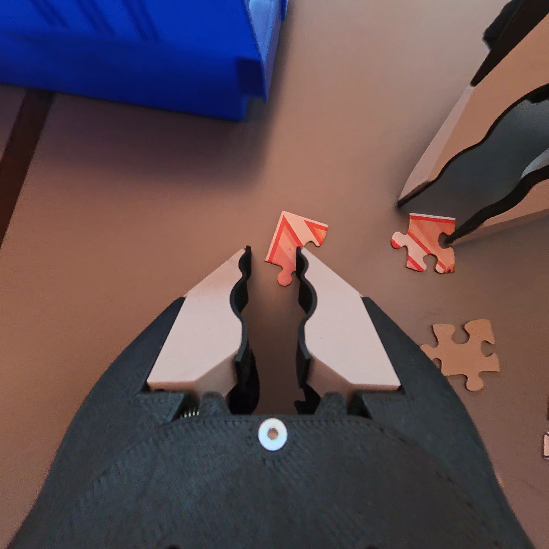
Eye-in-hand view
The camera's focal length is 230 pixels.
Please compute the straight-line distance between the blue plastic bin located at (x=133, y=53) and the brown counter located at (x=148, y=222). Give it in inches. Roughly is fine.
4 inches
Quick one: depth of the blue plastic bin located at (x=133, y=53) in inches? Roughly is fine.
5 inches
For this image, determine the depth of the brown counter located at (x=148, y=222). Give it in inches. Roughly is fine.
6 inches
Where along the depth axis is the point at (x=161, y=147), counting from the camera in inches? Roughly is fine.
6 inches
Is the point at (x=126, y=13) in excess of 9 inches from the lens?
no
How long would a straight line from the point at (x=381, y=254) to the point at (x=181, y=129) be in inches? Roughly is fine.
7 inches
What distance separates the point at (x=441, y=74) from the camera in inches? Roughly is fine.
7 inches
